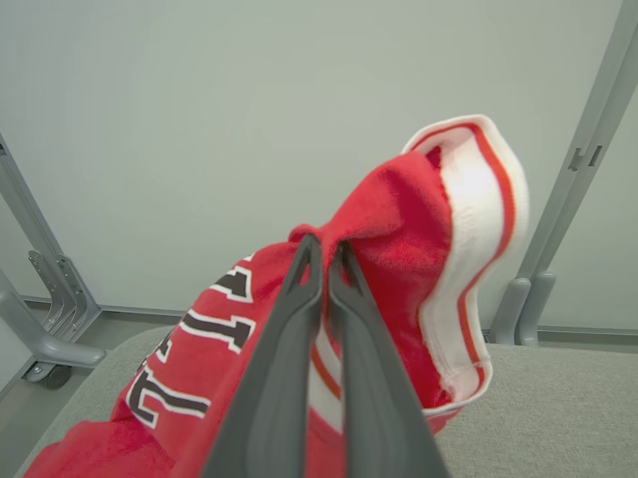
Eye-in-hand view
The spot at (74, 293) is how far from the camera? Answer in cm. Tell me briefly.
About 69.3 centimetres.
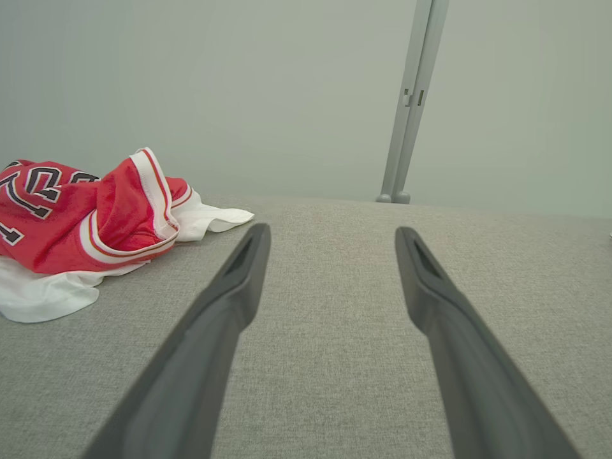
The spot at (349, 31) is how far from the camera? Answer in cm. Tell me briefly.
About 59.3 centimetres.
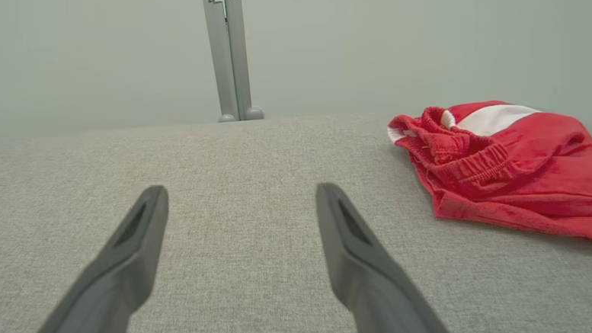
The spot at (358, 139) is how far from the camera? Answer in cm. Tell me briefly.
About 40.6 centimetres.
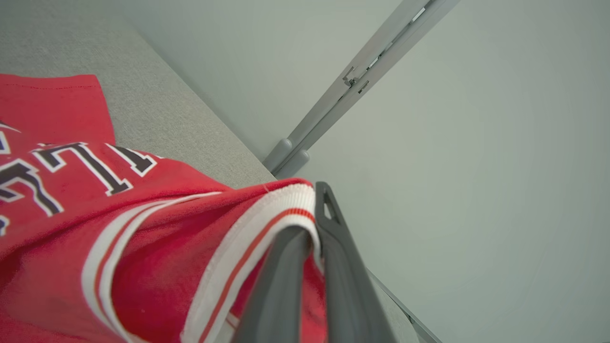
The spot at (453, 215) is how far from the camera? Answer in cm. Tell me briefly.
About 56.2 centimetres.
